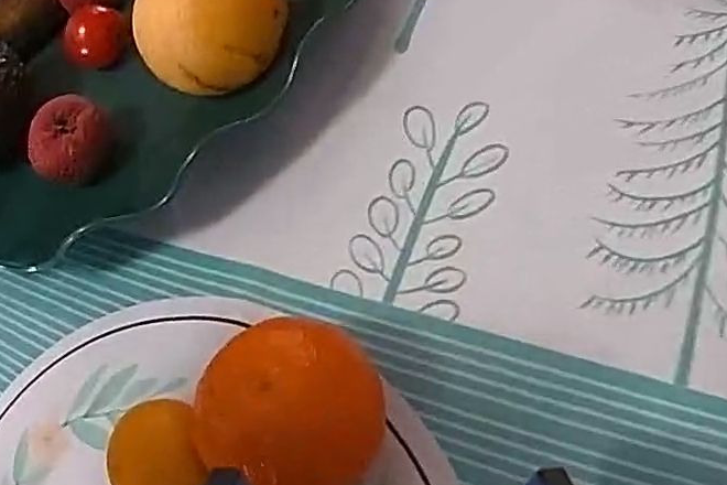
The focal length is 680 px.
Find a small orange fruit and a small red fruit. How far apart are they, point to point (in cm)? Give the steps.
Small orange fruit: at (289, 407), depth ≈ 14.0 cm
Small red fruit: at (68, 133), depth ≈ 21.4 cm
Gap in the image plane ≈ 12.3 cm
Depth gap = 21.4 − 14.0 = 7.4 cm
Distance = √(gap in the image plane² + depth gap²) = √(12.3² + 7.4²) = 14.4 cm
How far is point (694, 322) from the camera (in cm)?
15.6
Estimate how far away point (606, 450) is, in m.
0.151
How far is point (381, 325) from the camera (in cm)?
18.1
